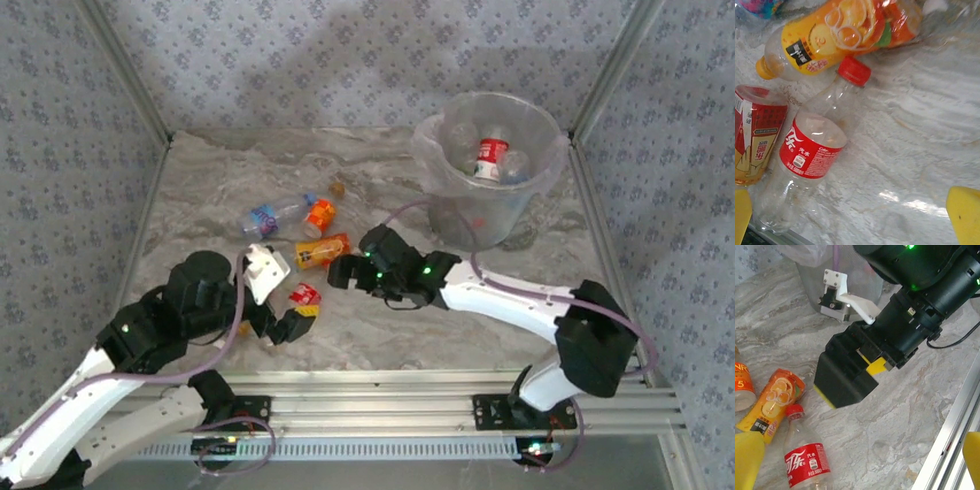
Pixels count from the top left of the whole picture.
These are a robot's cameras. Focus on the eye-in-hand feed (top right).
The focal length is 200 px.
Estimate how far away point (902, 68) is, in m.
0.197
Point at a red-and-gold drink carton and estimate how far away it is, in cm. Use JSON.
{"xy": [752, 135], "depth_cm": 25.9}
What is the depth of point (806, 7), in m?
0.269
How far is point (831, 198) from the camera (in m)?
0.255
